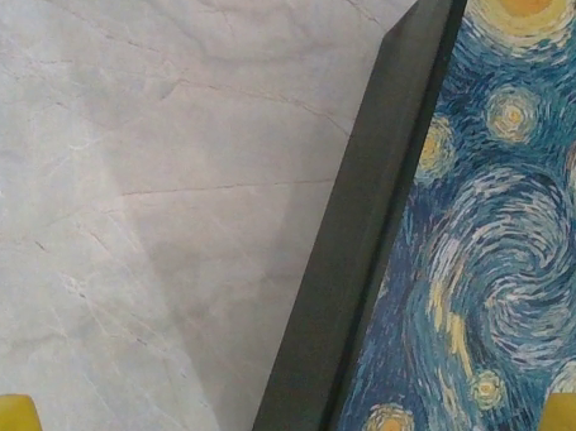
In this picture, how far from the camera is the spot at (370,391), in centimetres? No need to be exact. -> 15 centimetres.
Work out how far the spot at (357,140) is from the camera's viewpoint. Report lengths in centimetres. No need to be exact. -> 23 centimetres.
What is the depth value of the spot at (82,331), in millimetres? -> 210 millimetres.
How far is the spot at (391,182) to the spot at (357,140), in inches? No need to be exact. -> 3 inches.
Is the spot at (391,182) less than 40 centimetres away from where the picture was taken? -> Yes.
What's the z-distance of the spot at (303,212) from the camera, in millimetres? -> 239 millimetres.
